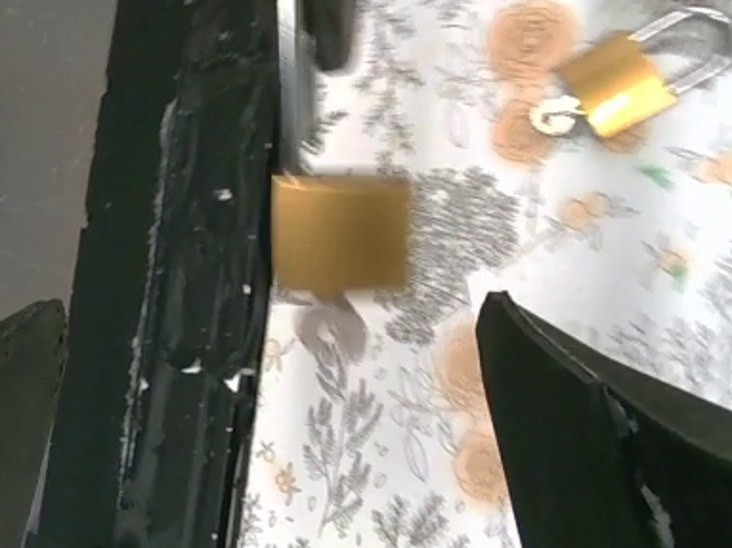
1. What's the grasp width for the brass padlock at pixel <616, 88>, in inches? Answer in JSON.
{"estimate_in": 1.4}
